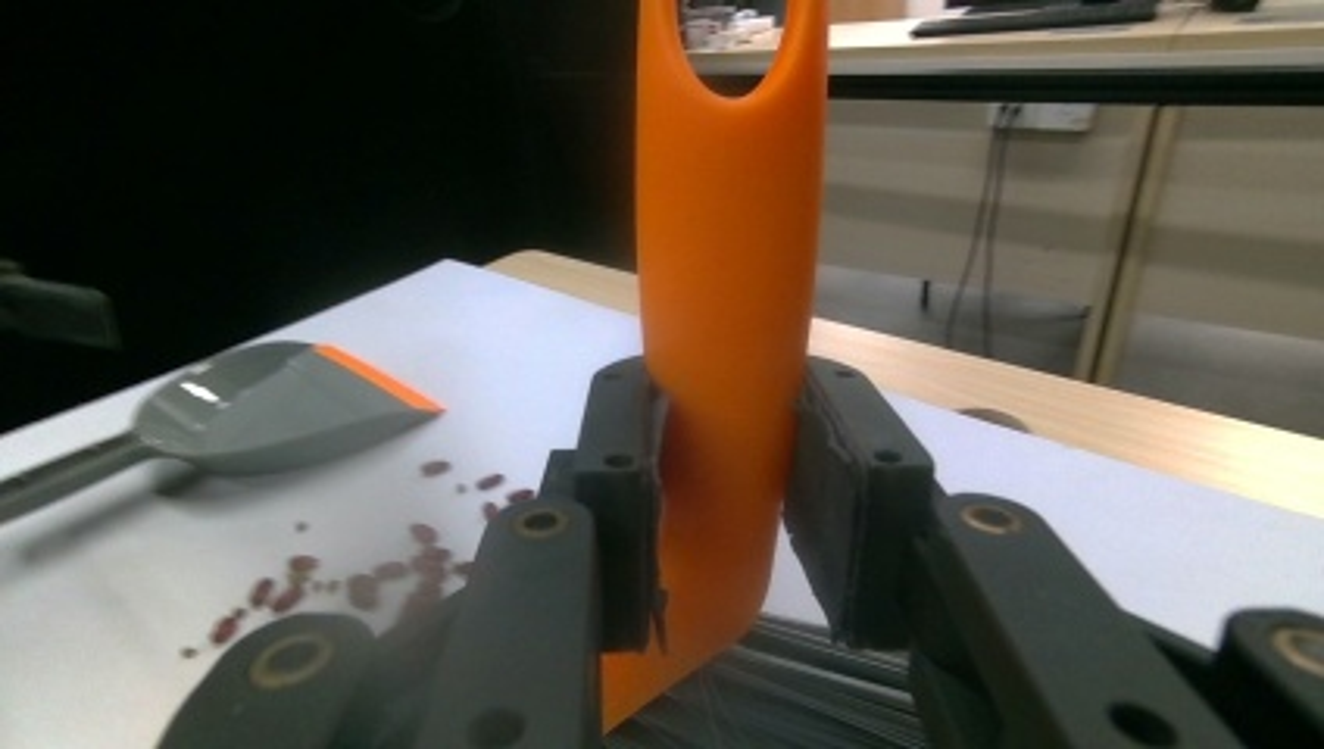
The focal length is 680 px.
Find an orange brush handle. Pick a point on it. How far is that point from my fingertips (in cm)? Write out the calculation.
Where the fingertips would meet: at (714, 413), depth ≈ 11.2 cm
Orange brush handle: at (729, 160), depth ≈ 8.1 cm
Forward = object depth - fingertip depth = 8.1 - 11.2 = -3.1 cm
Right of the fingertips ≈ -0.1 cm
Down from the fingertips ≈ -3.2 cm
Distance = √(forward² + right² + down²) = √((-3.1)² + (-0.1)² + (-3.2)²) = 4.5 cm
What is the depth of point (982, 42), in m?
0.948
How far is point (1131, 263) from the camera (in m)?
1.260
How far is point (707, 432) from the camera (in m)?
0.093
